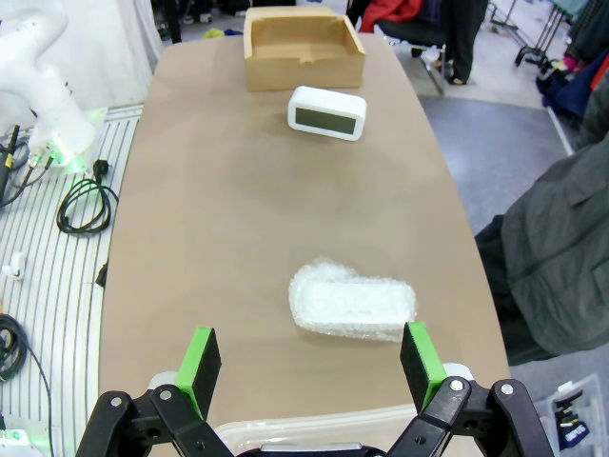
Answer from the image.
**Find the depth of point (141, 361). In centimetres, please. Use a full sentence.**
Point (141, 361) lies at roughly 42 cm from the camera.

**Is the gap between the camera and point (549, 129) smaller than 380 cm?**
yes

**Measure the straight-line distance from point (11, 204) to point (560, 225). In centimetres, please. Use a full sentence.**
The vector from point (11, 204) to point (560, 225) has a length of 124 cm.

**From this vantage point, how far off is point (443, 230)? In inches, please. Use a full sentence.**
Point (443, 230) is at a depth of 21 in.

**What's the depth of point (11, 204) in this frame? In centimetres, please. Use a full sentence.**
Point (11, 204) has a depth from the camera of 69 cm.

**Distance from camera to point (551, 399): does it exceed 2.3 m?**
no

